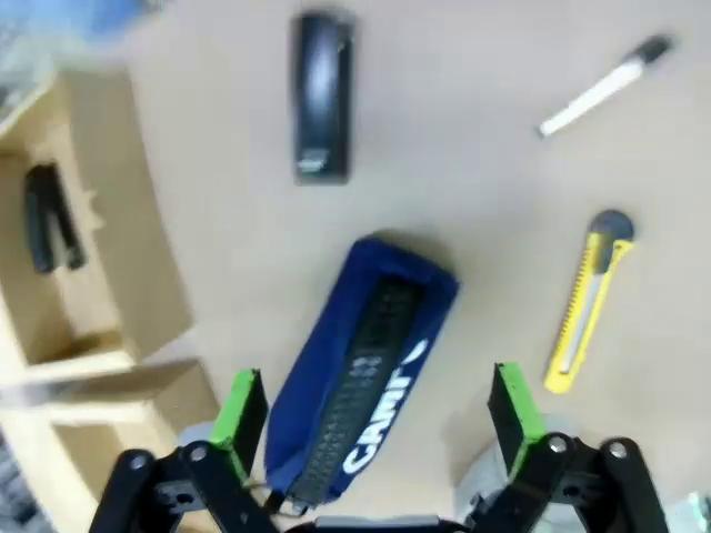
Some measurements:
(1) Compute the depth of the surface at (261,230) in camera coordinates. In mm, please. A rough figure will do. Answer in JSON.
Solution: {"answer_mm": 310}
(2) quick check: the surface at (247,195) or the surface at (546,178) closer to cam? Answer in JSON.
Solution: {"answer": "surface at (546,178)"}
(3) Which of these is closer to the viewer: the surface at (509,413) or the surface at (476,92)? Answer in JSON.
Solution: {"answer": "surface at (509,413)"}
(4) Give the depth of the surface at (593,329) relative to the camera. In mm, please. A rough figure will do. Answer in JSON.
Solution: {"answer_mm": 273}
(5) Give an estimate of the distance between the surface at (476,92) and the surface at (509,413). In mm, please. A rough figure will do. Answer in JSON.
Solution: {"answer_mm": 220}
(6) Give me the depth of the surface at (414,445). In mm, please. A rough figure will do. Answer in JSON.
Solution: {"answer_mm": 330}
